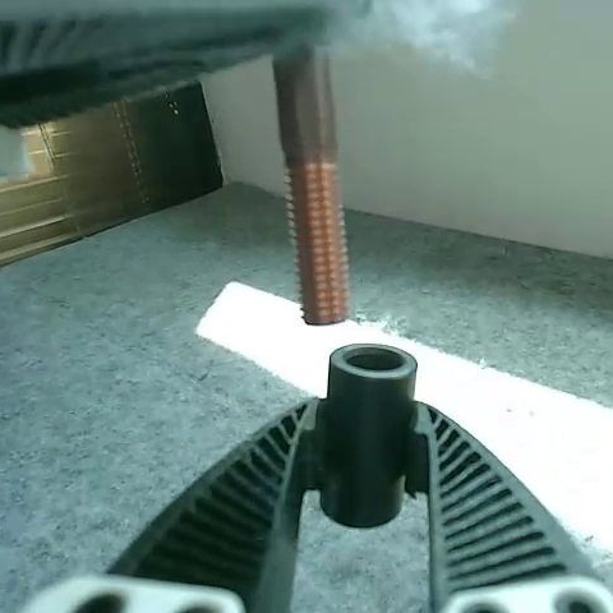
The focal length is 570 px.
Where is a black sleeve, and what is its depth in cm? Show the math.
Pixel: (372, 428)
Opposite edges: (361, 344), (374, 526)
Size in pixels = √((374 − 361)² + (526 − 344)²) = 182 px
Actual size ≈ 3.8 cm
Distance from the camera = focal length × actual size / size in pixels = 570 × 3.8 / 182 = 11.9 cm
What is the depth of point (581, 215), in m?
0.483
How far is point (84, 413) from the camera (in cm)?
36.5
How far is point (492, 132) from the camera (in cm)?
50.0
